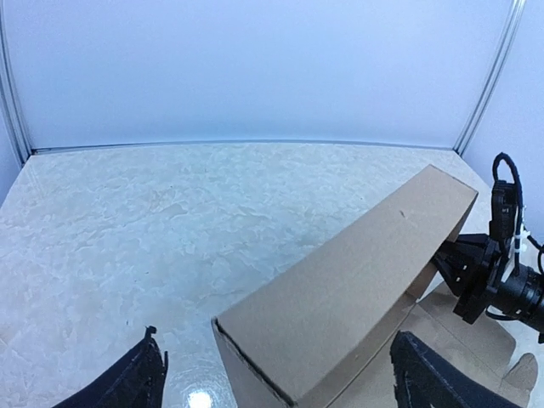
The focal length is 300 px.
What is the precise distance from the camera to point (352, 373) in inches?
11.45

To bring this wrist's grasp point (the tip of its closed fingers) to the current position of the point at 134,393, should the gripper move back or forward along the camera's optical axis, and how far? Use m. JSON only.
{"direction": "back", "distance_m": 0.026}

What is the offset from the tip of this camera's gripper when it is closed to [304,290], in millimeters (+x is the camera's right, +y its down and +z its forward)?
(15, -6, 57)

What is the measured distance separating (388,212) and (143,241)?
1.053 feet

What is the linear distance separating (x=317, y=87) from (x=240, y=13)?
0.746 feet

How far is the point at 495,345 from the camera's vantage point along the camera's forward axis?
317mm

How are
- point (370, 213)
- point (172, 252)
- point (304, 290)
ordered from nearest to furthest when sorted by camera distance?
point (304, 290)
point (370, 213)
point (172, 252)

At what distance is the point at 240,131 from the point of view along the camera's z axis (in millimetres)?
637

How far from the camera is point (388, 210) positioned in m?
0.208

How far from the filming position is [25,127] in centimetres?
47.6

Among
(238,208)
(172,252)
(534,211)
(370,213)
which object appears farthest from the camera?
(534,211)

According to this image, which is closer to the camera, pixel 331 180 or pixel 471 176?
pixel 331 180

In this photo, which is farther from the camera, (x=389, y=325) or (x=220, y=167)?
(x=220, y=167)

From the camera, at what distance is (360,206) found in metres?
0.513

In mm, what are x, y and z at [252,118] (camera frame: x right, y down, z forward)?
(-45, -183, 622)

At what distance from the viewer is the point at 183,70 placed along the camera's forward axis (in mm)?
514

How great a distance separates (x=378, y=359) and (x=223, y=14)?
0.584 m

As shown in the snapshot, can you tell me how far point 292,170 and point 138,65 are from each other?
0.356m

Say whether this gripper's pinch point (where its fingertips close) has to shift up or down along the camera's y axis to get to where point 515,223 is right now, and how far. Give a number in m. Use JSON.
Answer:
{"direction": "up", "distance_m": 0.034}

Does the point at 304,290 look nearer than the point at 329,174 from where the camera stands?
Yes

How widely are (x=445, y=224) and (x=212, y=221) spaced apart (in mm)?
322

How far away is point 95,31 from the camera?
1.342 ft

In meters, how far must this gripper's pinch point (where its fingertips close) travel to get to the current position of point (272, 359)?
0.031

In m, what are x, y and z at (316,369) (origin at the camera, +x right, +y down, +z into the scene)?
(0.019, 0.072, 0.117)

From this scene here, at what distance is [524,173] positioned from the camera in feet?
2.010

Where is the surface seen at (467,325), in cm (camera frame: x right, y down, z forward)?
(27.8, 17.4, 34.4)

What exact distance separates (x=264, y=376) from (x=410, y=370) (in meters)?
0.064
